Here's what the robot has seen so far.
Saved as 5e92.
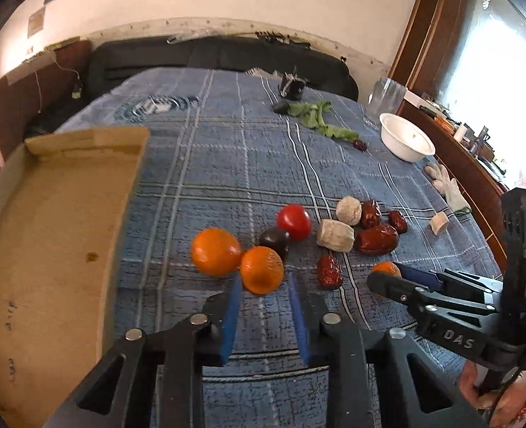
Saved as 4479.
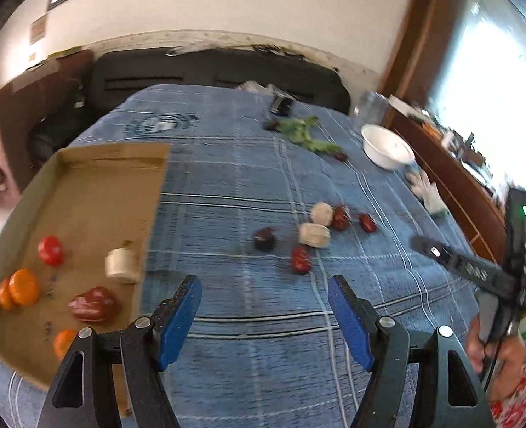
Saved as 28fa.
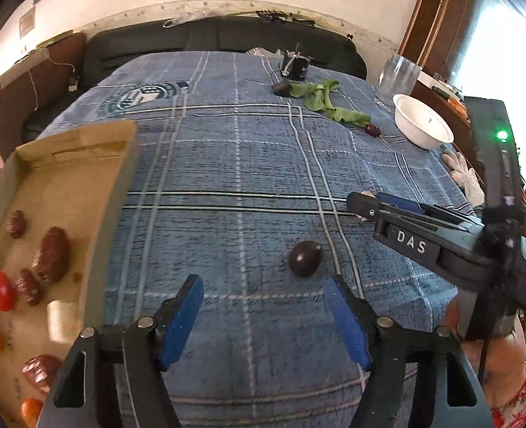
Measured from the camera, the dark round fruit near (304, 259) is 13.6 cm away.
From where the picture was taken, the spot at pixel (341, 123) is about 29.1 cm away.
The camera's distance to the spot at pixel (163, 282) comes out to 12.6 cm.
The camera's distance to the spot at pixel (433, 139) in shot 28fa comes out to 28.7 cm.
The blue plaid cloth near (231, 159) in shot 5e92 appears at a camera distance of 24.8 cm.
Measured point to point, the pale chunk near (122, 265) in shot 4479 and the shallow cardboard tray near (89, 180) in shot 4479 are 17.9 cm apart.
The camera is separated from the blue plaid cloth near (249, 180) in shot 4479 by 30.4 cm.
